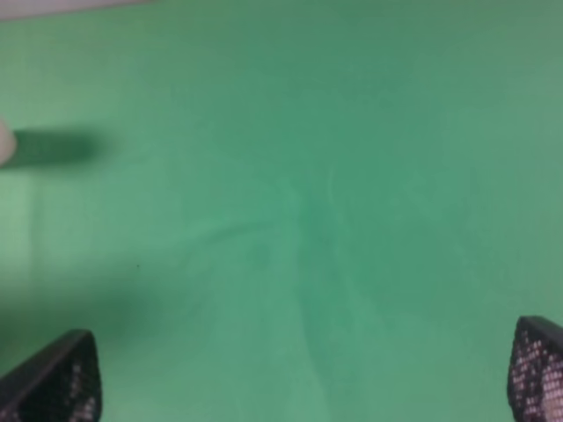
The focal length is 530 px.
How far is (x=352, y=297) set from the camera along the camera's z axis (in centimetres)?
37.8

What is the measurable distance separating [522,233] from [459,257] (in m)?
0.05

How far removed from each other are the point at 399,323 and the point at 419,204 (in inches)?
4.23

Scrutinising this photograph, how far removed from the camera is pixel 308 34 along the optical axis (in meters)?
0.57

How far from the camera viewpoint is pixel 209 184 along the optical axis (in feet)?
1.49

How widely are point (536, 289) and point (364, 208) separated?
0.14 metres

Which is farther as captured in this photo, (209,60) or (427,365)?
(209,60)

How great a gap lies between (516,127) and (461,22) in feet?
0.53

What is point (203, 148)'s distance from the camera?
480 mm

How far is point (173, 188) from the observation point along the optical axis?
453 mm

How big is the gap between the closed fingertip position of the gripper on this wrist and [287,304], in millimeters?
260

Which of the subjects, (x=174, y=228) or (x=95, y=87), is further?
(x=95, y=87)

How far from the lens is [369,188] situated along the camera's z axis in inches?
17.26

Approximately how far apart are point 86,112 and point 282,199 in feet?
0.73

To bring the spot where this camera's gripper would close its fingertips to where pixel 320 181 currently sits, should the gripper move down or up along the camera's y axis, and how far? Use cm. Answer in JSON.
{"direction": "up", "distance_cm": 5.9}

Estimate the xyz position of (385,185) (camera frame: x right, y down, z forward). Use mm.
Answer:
(89, -24, 439)

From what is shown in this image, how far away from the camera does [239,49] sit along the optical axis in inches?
22.23

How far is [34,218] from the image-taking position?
1.450 feet

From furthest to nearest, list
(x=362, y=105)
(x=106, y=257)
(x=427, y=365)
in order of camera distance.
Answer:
1. (x=362, y=105)
2. (x=106, y=257)
3. (x=427, y=365)

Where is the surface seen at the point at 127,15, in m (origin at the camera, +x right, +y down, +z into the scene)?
(-0.173, -0.230, 0.617)

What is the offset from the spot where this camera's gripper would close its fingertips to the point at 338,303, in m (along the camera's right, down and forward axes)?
(0.038, 0.032, 0.255)

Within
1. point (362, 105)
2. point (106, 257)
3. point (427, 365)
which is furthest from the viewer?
point (362, 105)

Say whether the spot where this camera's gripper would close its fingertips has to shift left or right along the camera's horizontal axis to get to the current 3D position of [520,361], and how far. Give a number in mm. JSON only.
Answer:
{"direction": "right", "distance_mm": 47}

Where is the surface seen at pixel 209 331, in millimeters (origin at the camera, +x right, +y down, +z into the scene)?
(-47, 81, 369)

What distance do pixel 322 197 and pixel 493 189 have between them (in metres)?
0.14

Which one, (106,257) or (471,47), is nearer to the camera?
(106,257)

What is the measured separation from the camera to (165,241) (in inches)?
16.49
